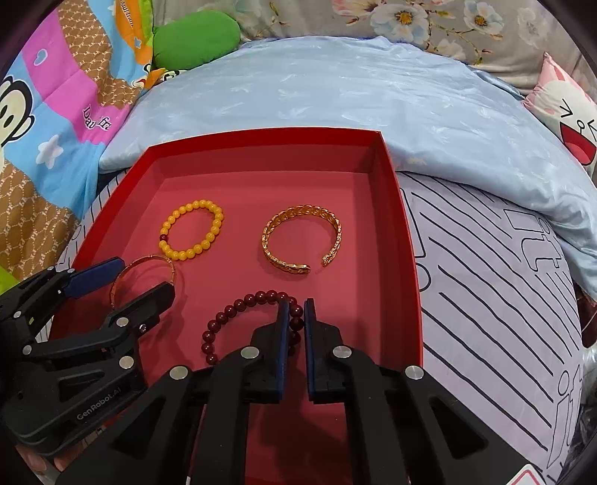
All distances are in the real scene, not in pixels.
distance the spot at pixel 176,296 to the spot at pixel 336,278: 12 cm
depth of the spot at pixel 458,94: 30 cm
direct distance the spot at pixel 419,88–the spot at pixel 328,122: 24 cm
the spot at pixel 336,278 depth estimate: 15 cm
